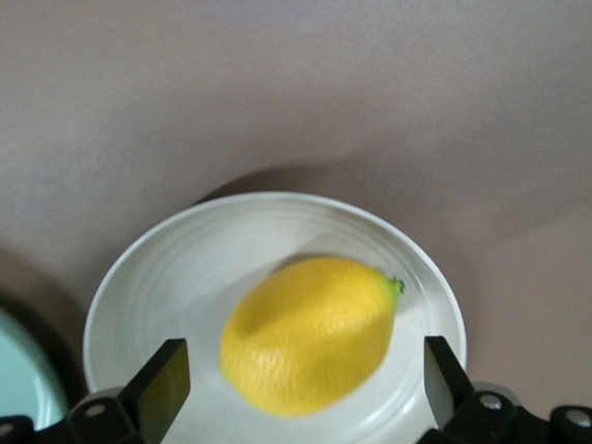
The real-world width of the yellow lemon seen at <312, 335> is close to 77 millimetres.
